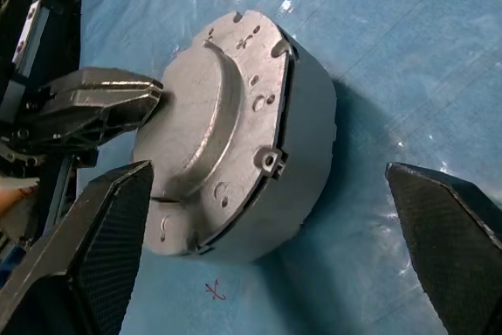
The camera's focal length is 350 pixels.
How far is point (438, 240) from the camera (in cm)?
7.5
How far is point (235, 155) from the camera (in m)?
0.101
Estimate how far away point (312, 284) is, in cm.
11.0
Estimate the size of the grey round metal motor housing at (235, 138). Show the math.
Real span: about 8.4 cm
Opposite edges: (216, 261), (255, 11)
Apparent span = sqrt((255 - 216)^2 + (261 - 11)^2) = 253 px
